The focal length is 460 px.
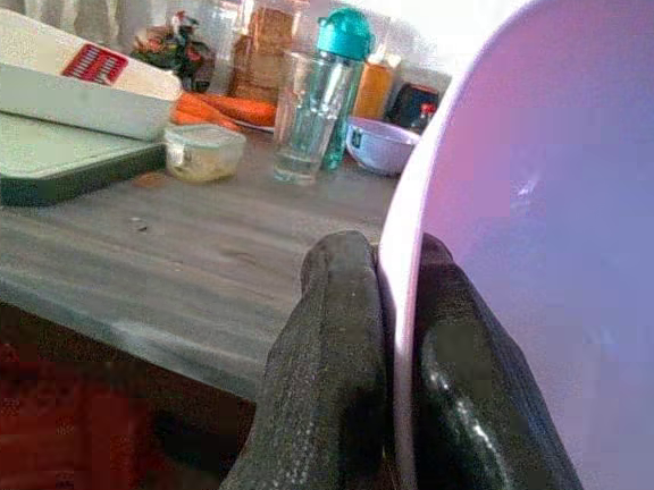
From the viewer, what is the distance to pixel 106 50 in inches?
20.23

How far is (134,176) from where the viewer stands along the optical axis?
1.463ft

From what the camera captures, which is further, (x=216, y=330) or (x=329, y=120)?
(x=329, y=120)

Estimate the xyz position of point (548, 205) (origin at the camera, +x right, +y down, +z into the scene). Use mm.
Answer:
(65, -11, 134)

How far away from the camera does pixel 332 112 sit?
525 millimetres

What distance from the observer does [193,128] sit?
0.49m

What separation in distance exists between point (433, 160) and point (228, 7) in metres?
0.86

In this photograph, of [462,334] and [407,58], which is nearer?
[462,334]

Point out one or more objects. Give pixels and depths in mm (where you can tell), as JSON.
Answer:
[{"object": "small lidded jar", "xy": [204, 151], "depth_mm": 453}, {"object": "teal-capped bottle", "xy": [342, 56]}, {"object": "clear tumbler", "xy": [302, 116]}]

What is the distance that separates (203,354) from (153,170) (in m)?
0.28

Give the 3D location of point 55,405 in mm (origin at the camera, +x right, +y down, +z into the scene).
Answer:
(-295, 174, 504)

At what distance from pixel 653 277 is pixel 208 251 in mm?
283

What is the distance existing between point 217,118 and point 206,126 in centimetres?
13.8

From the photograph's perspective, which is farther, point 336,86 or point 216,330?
point 336,86

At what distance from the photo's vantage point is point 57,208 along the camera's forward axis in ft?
1.16

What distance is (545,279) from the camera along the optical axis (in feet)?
0.45

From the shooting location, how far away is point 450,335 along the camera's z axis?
6.2 cm

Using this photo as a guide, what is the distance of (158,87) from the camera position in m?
0.51
